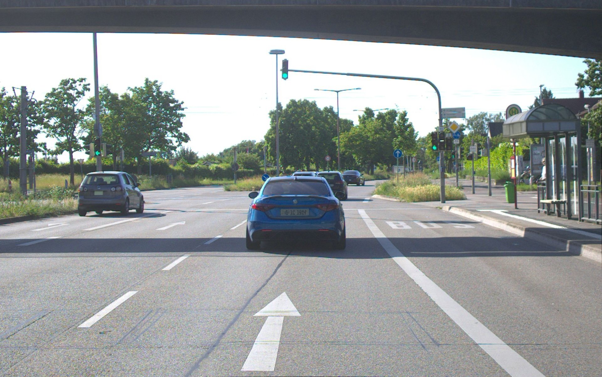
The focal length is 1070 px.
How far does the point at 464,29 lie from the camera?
95.4 ft

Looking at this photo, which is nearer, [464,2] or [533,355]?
[533,355]

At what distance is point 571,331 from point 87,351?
4.53m

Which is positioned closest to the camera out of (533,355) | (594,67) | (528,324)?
(533,355)

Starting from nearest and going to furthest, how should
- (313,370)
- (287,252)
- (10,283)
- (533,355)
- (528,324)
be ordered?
1. (313,370)
2. (533,355)
3. (528,324)
4. (10,283)
5. (287,252)

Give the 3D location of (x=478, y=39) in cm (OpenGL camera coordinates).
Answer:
(493, 395, -2945)

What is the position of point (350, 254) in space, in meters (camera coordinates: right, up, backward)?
(0.91, -1.24, -19.05)

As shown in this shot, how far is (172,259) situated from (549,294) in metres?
7.51

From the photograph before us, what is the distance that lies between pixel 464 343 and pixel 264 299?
12.0 ft

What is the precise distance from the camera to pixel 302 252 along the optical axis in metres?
19.4

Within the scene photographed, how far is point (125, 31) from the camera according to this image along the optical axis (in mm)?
30592

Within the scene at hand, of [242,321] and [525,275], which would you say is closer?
[242,321]

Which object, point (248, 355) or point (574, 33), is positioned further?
point (574, 33)

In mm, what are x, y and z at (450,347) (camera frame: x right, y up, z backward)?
(1331, -1422, -9443)

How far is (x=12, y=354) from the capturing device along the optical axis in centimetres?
923

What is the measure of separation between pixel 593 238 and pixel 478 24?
1078 centimetres

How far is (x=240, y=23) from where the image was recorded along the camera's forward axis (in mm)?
29304

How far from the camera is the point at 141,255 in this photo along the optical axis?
19.3m

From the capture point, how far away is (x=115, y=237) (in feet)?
80.7

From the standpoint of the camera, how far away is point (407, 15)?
2915cm

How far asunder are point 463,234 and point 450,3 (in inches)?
271

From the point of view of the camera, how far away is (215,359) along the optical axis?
8968 mm

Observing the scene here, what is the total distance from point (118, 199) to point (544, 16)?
16.3 metres
